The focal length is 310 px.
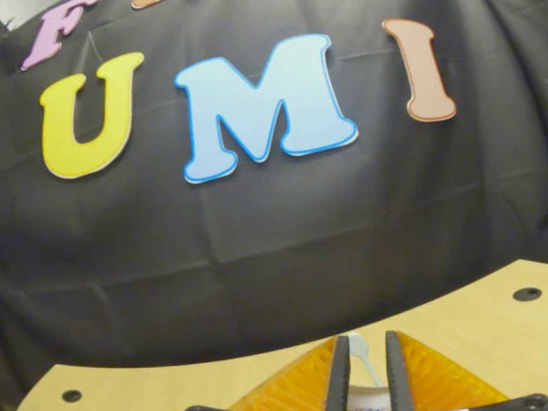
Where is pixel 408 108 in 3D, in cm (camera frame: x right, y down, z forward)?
(32.5, -28.1, 65.9)

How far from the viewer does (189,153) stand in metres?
0.632

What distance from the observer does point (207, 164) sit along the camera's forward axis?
630 mm

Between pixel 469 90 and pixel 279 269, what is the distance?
0.765m

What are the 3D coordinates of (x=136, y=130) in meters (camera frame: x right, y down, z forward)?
(-0.326, -0.184, 0.622)

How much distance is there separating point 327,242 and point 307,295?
139mm

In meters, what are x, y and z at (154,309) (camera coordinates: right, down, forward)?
(-0.284, 0.256, 0.605)

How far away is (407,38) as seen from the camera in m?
0.669

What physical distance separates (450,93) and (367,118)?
289 millimetres

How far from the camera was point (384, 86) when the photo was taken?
0.658 metres

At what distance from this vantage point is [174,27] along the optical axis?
640 millimetres

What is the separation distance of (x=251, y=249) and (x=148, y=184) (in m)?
0.275

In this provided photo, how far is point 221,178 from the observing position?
631mm

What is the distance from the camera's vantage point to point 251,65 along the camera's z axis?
2.114ft

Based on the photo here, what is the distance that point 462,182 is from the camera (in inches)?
25.90

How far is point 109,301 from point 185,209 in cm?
31.9

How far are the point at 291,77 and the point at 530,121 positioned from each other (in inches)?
31.25

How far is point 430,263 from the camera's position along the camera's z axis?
643 millimetres
